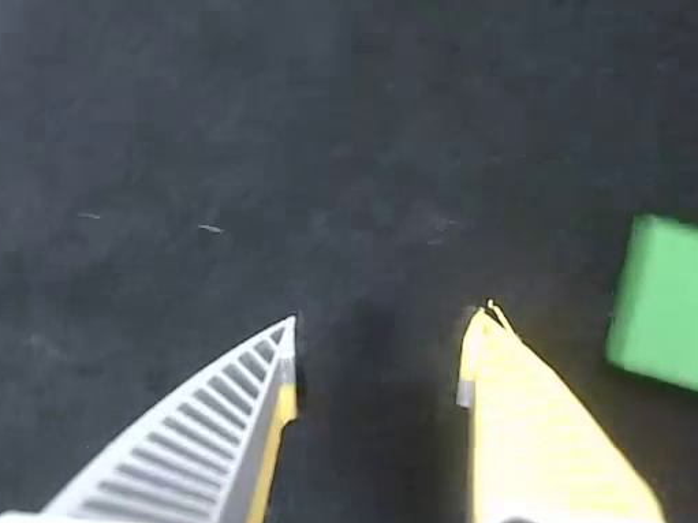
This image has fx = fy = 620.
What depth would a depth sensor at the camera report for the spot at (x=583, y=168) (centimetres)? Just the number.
15.6

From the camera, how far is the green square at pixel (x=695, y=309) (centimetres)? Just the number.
15.1

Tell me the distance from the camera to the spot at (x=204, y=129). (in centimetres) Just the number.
14.7

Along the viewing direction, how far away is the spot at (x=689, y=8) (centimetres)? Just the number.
15.6

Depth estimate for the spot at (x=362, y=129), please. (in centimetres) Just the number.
15.1

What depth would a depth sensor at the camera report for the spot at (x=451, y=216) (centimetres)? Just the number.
15.4

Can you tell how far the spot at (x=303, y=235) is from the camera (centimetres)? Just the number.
15.1

